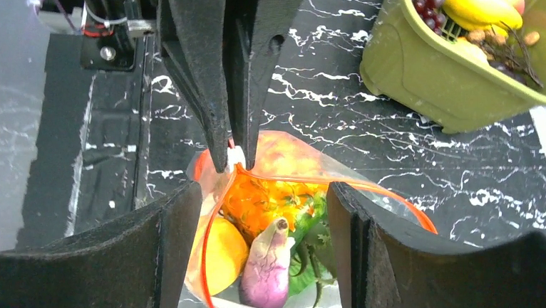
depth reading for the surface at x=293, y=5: 0.129 m
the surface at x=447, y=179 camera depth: 0.501 m
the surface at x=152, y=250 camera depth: 0.085 m
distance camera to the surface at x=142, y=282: 0.079 m
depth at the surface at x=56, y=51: 0.428 m
